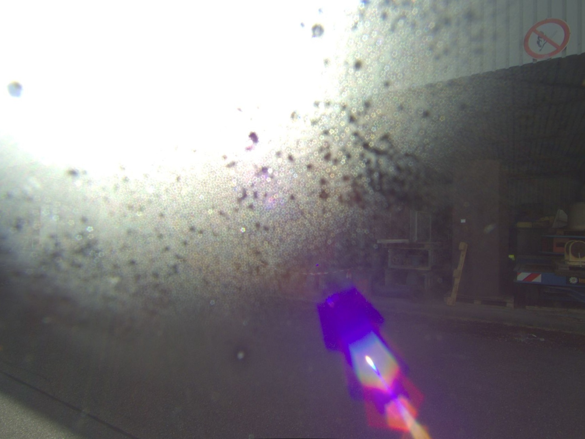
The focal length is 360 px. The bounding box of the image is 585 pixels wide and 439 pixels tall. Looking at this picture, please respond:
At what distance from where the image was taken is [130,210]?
14819 mm

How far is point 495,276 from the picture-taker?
671 cm

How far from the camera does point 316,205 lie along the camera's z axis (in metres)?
23.7

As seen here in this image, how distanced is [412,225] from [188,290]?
5743 mm

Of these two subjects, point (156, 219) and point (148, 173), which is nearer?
point (156, 219)

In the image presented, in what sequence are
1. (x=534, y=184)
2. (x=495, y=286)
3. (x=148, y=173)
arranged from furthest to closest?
(x=148, y=173)
(x=534, y=184)
(x=495, y=286)

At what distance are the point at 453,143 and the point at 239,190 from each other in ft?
53.6

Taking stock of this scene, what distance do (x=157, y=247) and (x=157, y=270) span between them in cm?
194

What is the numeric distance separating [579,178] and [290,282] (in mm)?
15286

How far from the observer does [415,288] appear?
22.7 feet

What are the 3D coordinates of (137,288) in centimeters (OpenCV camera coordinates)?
(-378, 160, 874)

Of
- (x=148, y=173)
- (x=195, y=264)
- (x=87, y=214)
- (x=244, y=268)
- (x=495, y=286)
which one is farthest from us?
(x=148, y=173)

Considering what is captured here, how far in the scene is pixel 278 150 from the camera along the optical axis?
16433mm

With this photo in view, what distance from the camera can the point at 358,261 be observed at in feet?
31.3

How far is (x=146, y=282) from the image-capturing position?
9.57 m

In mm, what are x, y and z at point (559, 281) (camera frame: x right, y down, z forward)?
(4514, 1003, 6043)

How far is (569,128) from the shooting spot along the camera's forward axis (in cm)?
1199

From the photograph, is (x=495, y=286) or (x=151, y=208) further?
(x=151, y=208)

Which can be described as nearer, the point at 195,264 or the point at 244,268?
the point at 195,264

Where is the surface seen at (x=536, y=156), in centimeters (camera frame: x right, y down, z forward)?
(1012, -252, 1490)

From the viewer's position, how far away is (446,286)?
9230mm

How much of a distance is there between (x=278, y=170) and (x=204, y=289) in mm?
12404

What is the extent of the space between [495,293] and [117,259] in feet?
33.1
